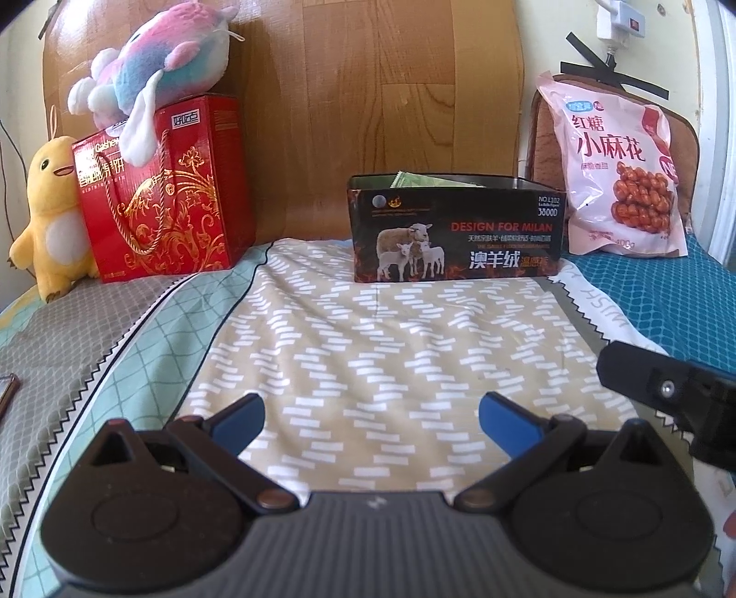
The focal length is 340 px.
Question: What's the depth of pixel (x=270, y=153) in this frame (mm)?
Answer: 389

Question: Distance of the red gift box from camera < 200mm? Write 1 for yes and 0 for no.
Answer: 0

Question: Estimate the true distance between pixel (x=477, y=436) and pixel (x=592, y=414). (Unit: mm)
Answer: 69

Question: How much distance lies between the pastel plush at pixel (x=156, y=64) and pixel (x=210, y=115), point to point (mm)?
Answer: 86

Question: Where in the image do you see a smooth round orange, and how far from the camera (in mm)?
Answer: Not visible

